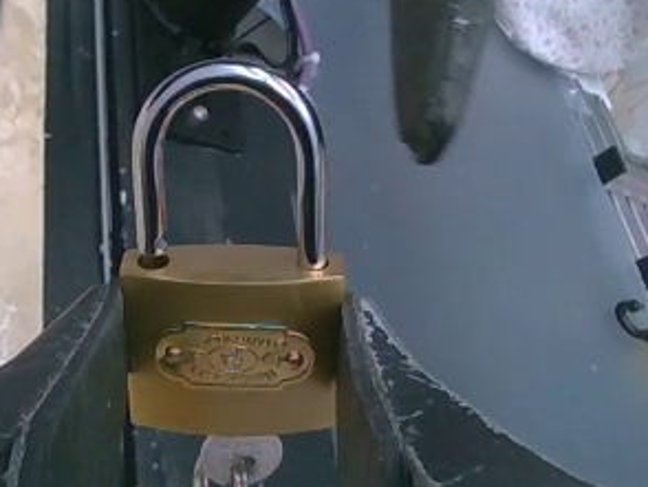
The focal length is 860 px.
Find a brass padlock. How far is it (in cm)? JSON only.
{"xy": [232, 325], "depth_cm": 14.0}
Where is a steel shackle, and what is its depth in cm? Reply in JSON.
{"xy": [228, 73], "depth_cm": 13.3}
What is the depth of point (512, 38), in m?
0.85
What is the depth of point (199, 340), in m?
0.14
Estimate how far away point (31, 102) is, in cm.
44.2
